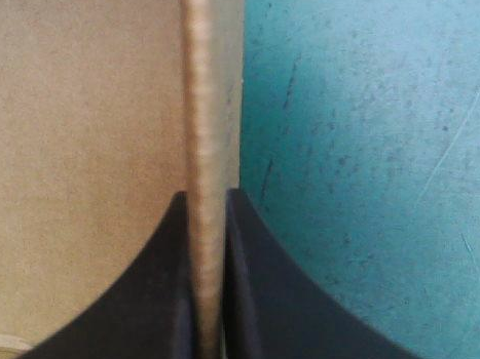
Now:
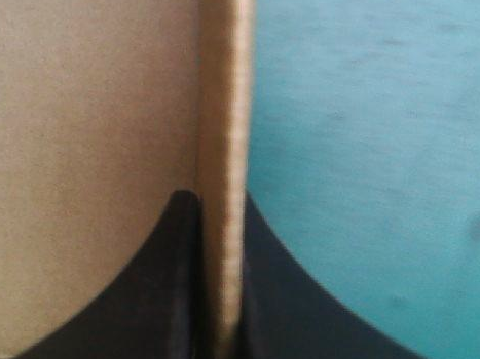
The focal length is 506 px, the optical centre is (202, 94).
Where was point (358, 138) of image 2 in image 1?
out of view
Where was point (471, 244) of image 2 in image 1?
out of view
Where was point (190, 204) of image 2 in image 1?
on the gripper
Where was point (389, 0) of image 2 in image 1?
out of view
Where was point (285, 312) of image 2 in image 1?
on the gripper
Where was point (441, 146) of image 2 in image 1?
out of view
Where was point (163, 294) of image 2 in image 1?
on the gripper
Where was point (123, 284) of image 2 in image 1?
on the gripper
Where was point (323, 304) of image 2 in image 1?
on the gripper
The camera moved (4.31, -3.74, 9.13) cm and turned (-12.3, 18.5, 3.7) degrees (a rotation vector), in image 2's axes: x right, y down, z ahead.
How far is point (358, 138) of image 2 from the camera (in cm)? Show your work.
Match in image 1: out of view, so can't triangulate
Depth ≈ 18.7 cm
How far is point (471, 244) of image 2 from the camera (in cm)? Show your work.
Match in image 1: out of view, so can't triangulate
Depth ≈ 19.1 cm
